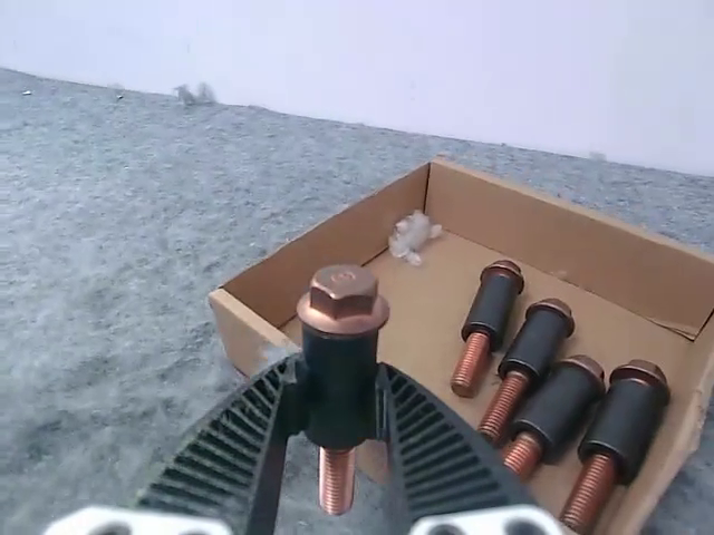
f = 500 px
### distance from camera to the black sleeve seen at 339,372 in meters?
0.109

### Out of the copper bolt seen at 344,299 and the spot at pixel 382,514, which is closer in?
copper bolt seen at 344,299

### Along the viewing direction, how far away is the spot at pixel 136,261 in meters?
0.271

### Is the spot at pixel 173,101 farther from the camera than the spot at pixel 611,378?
yep

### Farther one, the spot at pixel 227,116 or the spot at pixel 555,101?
spot at pixel 227,116

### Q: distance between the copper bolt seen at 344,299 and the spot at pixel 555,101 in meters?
0.345

